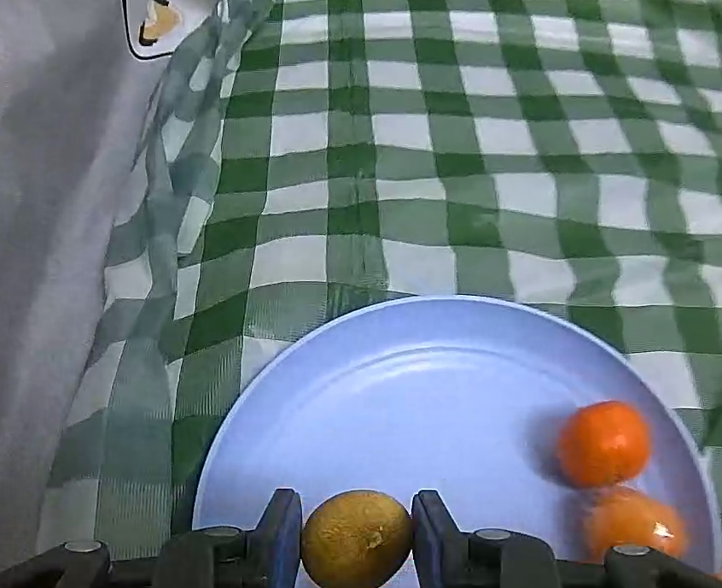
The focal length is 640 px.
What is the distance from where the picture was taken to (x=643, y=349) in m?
0.283

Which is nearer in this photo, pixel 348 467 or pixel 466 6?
pixel 348 467

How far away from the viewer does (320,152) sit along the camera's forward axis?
0.344 metres

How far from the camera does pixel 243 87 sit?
1.251 feet

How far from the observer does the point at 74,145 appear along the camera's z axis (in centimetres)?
31.1

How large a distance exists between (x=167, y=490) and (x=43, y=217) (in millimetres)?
155

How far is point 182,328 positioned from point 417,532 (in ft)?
0.522

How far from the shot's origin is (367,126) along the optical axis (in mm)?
359

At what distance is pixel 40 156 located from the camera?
0.270 m

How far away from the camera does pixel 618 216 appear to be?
32.6 cm

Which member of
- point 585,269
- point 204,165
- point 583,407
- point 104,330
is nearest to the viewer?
point 583,407

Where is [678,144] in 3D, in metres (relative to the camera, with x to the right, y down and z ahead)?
(0.202, -0.099, 0.362)

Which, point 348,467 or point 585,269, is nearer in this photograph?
point 348,467

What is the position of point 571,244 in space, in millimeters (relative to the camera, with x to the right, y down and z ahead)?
(107, -27, 311)

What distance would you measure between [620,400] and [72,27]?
322 mm

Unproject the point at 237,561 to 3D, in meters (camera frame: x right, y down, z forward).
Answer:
(-0.021, 0.044, 0.098)

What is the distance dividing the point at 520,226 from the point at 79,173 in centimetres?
23.4

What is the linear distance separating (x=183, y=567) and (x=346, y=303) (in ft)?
0.593

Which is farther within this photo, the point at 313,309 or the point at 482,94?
the point at 482,94

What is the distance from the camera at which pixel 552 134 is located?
36.4 cm

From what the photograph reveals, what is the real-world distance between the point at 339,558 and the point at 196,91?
1.016 feet

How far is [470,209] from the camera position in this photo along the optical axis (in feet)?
1.027

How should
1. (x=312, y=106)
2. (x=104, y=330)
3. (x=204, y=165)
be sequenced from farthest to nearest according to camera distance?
1. (x=312, y=106)
2. (x=204, y=165)
3. (x=104, y=330)
